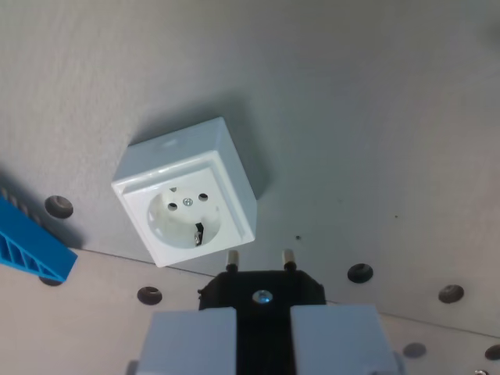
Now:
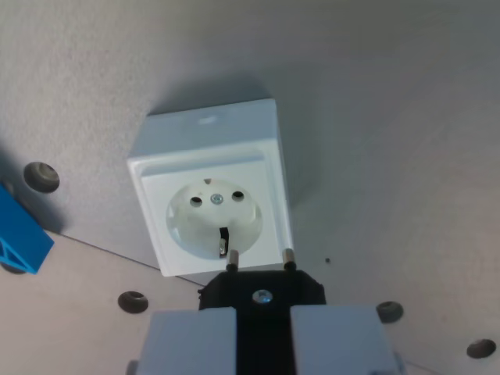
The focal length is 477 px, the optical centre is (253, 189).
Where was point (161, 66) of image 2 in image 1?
[130, 107]
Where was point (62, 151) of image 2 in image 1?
[70, 184]
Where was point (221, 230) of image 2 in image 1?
[197, 225]
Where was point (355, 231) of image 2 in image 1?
[313, 210]
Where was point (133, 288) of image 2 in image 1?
[147, 284]
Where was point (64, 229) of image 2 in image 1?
[84, 244]
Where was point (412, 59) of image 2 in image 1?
[321, 68]
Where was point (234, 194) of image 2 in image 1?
[201, 196]
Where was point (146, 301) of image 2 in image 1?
[160, 295]
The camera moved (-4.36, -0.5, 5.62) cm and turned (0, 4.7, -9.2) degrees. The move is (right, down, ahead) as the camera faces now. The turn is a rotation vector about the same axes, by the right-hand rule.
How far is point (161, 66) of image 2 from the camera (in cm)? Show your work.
Match in image 1: (130, 107)
Lens distortion: small
Without the rotation = (130, 107) rotated by (0, -4.7, 9.2) degrees = (103, 83)
Disparity in x = 103 - 161 = -58 px
Pixels from centre = 103 - 253 = -150 px
Depth = (focal length * move right - pixels from centre * move ahead) / disparity = (477 * (-4.36) - (-150) * 5.62) / (-58) = (-2079.72 - (-843)) / (-58) = -1236.72 / (-58) = 21.3 cm
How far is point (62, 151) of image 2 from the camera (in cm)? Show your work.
Match in image 1: (70, 184)
Lens distortion: small
Without the rotation = (70, 184) rotated by (0, -4.7, 9.2) degrees = (27, 150)
Disparity in x = 27 - 62 = -35 px
Pixels from centre = 27 - 253 = -226 px
Depth = (focal length * move right - pixels from centre * move ahead) / disparity = (477 * (-4.36) - (-226) * 5.62) / (-35) = (-2079.72 - (-1270.12)) / (-35) = -809.6 / (-35) = 23.1 cm
